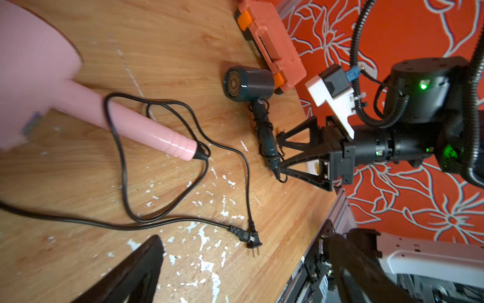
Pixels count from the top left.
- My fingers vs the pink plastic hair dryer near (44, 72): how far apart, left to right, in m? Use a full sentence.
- Seen from the wrist camera, the pink plastic hair dryer near (44, 72) is offset from the fingertips by 0.178m left.
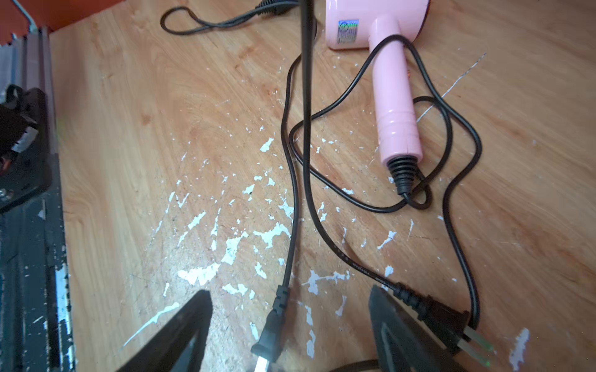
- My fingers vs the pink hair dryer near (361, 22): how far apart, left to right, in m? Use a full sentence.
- Seen from the wrist camera, the pink hair dryer near (361, 22) is offset from the fingertips by 0.079m right.
